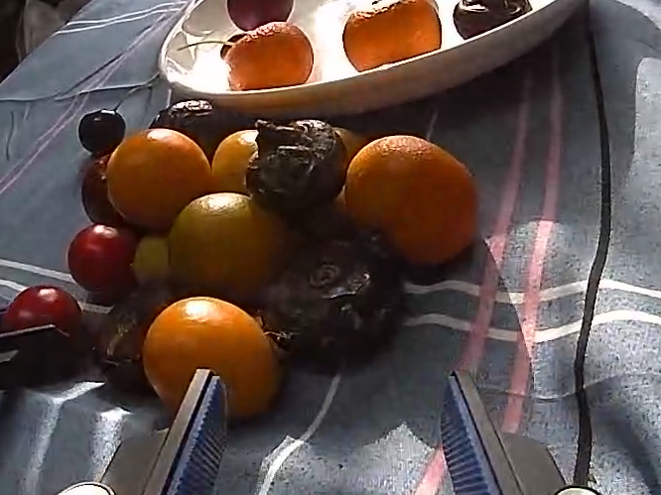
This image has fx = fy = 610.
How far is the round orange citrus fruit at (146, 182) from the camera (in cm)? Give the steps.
True size ~ 3.8 cm
Endpoints: (116, 209), (193, 140)
Size in the image = sqrt((193 - 116)**2 + (209 - 140)**2) = 103 px
Distance from the camera = focal length * true size / size in the image = 610 * 3.8 / 103 = 22.5 cm
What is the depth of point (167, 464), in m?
0.09
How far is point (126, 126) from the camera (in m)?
0.34
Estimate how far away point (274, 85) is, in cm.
27.8
